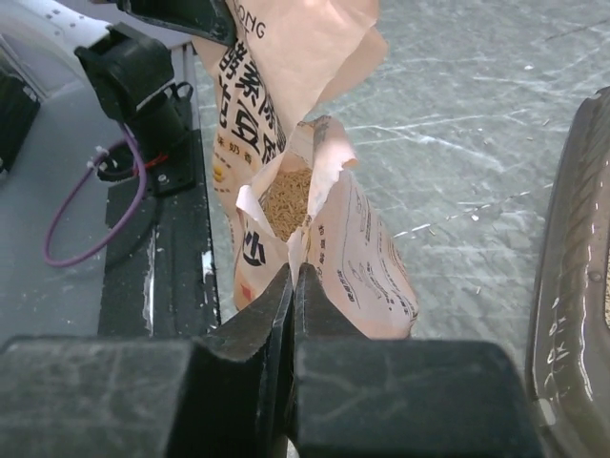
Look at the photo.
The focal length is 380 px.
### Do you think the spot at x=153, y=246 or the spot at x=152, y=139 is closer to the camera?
The spot at x=153, y=246.

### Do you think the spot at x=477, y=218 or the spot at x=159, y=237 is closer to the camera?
The spot at x=477, y=218.

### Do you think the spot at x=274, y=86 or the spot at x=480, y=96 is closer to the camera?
The spot at x=274, y=86.

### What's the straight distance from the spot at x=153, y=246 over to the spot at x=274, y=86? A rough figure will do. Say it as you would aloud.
Thirty centimetres.

